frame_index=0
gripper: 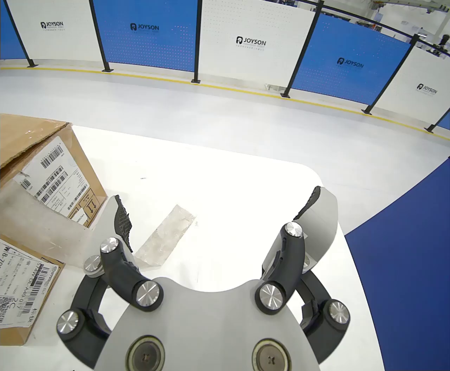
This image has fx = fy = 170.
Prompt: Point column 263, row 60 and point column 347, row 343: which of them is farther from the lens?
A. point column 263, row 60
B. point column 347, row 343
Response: A. point column 263, row 60

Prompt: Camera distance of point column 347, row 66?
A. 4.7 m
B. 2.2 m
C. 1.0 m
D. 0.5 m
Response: B. 2.2 m

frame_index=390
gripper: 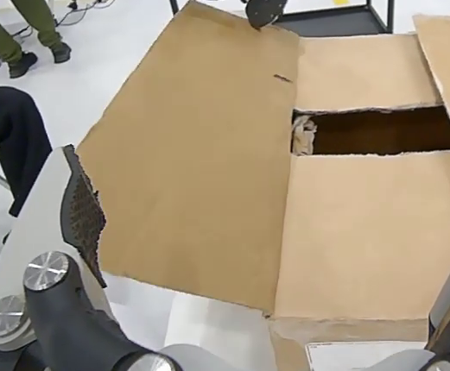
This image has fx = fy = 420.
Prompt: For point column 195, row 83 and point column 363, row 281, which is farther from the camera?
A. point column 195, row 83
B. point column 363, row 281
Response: A. point column 195, row 83

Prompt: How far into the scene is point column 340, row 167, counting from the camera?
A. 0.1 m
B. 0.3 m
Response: B. 0.3 m

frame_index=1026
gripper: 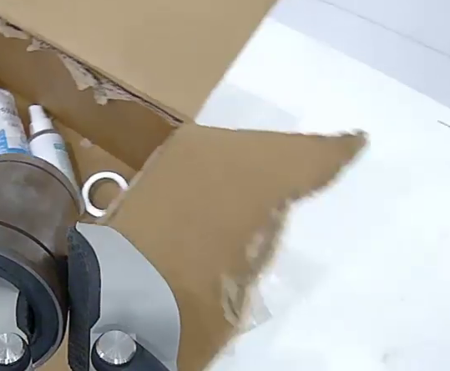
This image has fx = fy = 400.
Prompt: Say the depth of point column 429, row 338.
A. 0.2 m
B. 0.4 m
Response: B. 0.4 m

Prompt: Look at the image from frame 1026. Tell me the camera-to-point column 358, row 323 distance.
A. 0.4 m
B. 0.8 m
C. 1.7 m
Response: A. 0.4 m

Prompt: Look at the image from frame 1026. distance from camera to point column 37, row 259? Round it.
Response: 0.1 m

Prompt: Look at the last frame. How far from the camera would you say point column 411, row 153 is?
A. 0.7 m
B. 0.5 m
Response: B. 0.5 m

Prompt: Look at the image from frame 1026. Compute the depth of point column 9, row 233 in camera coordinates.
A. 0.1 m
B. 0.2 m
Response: A. 0.1 m

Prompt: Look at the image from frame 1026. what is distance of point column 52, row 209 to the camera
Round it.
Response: 0.1 m

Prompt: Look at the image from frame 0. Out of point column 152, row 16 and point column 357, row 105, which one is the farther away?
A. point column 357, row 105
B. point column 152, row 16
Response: A. point column 357, row 105

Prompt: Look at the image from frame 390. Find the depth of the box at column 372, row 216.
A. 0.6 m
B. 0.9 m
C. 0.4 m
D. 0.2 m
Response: D. 0.2 m

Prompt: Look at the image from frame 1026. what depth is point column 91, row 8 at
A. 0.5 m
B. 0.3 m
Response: B. 0.3 m

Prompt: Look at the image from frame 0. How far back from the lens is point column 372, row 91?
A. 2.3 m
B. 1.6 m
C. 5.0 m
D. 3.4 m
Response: A. 2.3 m

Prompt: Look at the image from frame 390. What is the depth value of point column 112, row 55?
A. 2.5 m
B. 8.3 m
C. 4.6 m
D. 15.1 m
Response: A. 2.5 m

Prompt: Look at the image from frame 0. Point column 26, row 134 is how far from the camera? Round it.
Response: 0.2 m

